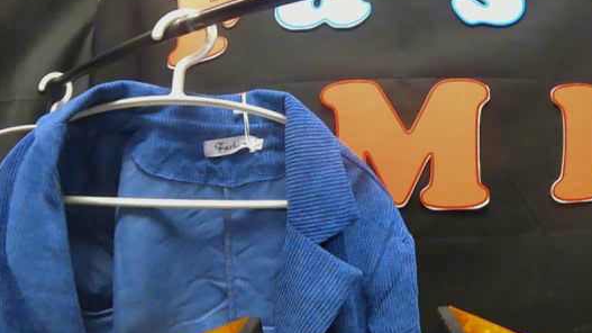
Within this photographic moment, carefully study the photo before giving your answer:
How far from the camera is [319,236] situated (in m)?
0.291

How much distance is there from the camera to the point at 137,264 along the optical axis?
0.976 feet

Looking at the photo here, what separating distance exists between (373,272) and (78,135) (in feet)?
1.020

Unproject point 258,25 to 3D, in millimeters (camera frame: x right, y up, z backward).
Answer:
(-106, 416, -878)

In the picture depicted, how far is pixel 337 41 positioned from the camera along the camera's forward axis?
82.1 centimetres

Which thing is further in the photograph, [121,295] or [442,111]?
[442,111]

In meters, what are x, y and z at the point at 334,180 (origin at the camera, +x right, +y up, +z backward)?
(0.032, -0.013, -0.298)

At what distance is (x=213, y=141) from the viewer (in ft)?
1.067

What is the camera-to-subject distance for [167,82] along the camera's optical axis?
2.979 feet

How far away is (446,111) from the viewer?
737mm

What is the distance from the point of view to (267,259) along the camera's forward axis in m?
0.329

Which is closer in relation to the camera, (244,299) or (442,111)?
(244,299)

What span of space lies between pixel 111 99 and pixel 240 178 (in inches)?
5.69

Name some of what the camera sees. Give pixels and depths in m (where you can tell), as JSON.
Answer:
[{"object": "white hanger", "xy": [183, 99]}, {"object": "blue corduroy jacket", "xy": [203, 267], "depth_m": 0.329}]

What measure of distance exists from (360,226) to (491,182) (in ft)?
1.751

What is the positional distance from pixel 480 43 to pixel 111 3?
43.73 inches

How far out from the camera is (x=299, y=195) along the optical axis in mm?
297
